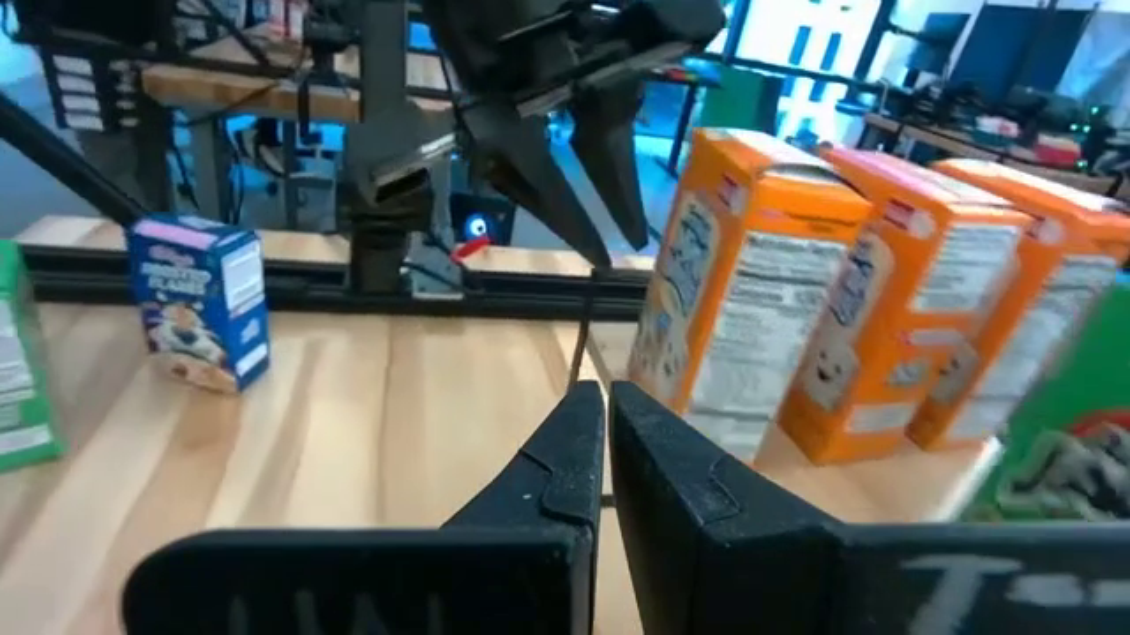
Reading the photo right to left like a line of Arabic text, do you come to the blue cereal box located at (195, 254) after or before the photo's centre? after
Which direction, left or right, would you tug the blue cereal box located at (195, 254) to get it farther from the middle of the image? left
